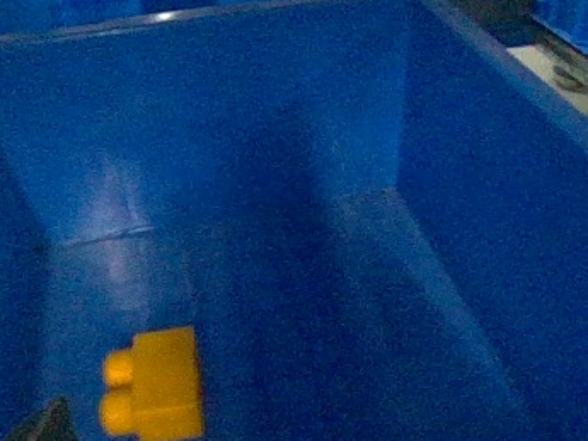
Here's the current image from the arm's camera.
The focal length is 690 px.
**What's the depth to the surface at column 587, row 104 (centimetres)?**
approximately 90 centimetres

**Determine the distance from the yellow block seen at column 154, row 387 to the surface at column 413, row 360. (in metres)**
approximately 0.17 metres

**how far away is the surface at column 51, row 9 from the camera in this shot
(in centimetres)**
approximately 87 centimetres

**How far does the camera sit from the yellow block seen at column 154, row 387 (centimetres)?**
approximately 40 centimetres

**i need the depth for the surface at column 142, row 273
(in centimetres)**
approximately 54 centimetres

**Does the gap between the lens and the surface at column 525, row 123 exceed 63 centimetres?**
no

